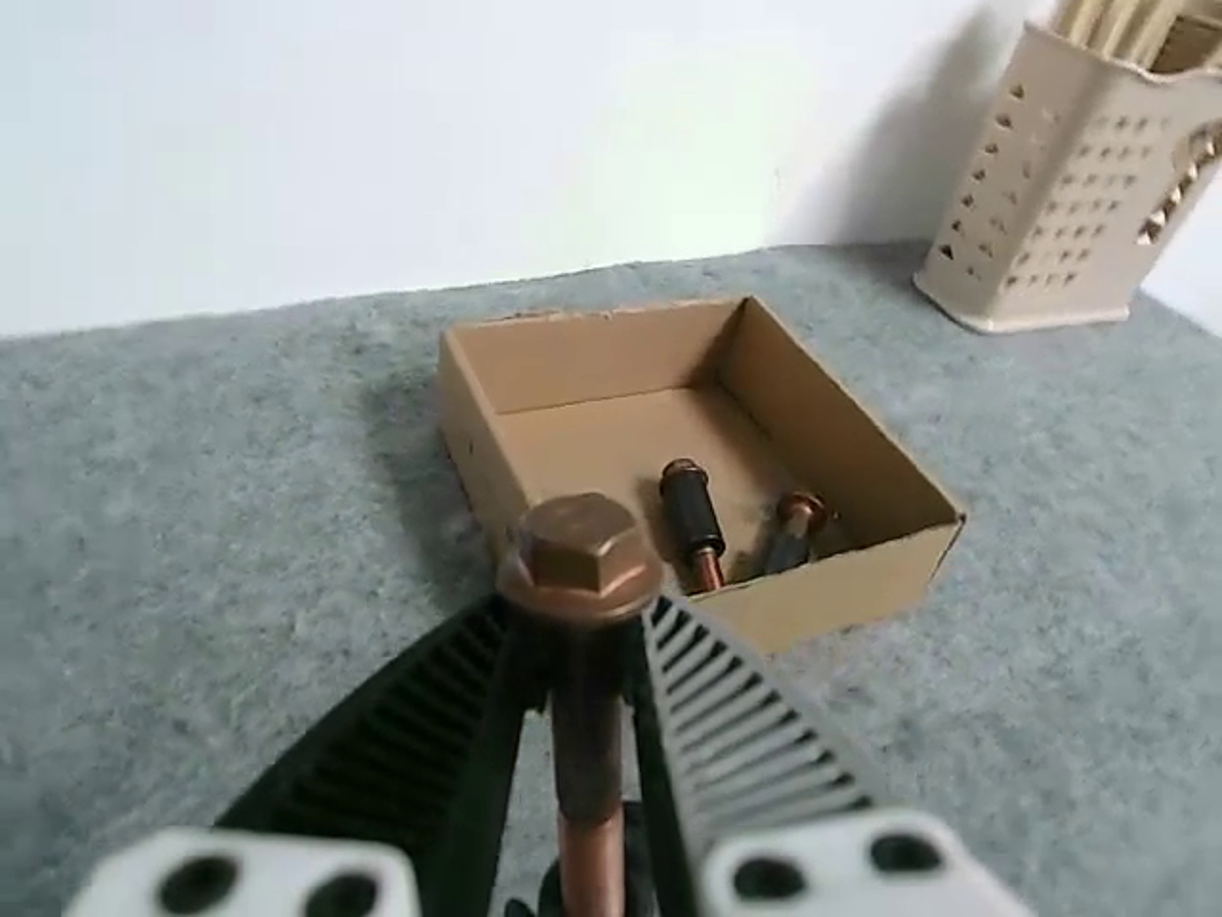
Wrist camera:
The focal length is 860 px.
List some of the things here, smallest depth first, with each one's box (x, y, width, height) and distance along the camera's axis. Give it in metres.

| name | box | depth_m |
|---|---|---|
| brown cardboard box | [439, 298, 525, 353] | 0.394 |
| beige plastic basket | [915, 23, 307, 309] | 0.448 |

